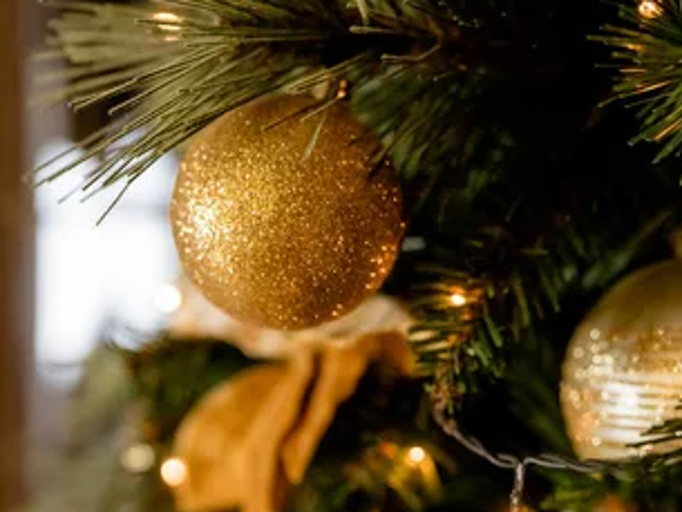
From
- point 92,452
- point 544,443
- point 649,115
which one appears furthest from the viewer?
point 92,452

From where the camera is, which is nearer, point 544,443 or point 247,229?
point 247,229

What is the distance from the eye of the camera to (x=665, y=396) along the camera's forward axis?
1.21ft

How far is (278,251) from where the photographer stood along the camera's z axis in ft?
1.20

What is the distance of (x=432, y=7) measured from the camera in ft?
1.17

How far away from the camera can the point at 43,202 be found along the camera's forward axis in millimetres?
1338

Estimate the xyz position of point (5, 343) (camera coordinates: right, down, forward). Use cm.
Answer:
(-37, 10, 132)

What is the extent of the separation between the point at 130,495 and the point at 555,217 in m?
0.35

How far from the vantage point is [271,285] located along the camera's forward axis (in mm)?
369

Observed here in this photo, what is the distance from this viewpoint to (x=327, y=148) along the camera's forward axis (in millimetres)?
371

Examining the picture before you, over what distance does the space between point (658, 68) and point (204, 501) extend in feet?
0.95

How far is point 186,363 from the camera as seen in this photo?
1.86ft

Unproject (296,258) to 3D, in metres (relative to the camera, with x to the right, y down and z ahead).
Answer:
(-0.01, 0.00, 0.37)

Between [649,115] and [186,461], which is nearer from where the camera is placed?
[649,115]

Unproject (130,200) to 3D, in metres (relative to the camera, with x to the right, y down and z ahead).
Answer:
(-0.22, -0.06, 1.28)

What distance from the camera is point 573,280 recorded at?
0.44 m

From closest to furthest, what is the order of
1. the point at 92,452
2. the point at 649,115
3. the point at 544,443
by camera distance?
the point at 649,115, the point at 544,443, the point at 92,452

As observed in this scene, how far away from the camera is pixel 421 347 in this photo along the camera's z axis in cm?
40

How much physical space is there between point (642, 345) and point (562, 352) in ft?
0.31

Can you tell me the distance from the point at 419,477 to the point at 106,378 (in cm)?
26

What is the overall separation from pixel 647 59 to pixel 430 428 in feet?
0.68

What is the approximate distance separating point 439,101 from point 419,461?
15 centimetres

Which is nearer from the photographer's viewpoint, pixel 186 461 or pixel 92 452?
pixel 186 461
